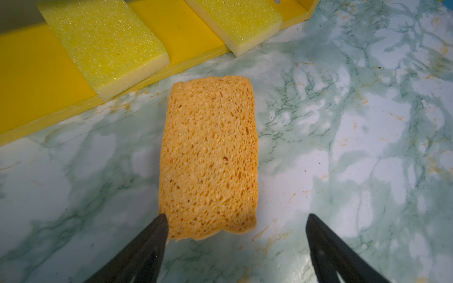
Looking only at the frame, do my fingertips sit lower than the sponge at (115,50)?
Yes.
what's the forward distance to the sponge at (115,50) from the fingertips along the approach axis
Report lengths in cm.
Close to 9.7 cm.
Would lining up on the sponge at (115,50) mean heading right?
No.
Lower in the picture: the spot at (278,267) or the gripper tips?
The spot at (278,267) is lower in the picture.
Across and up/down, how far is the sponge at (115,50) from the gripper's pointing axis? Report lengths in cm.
Shift 10.7 cm to the left and 8.6 cm up.
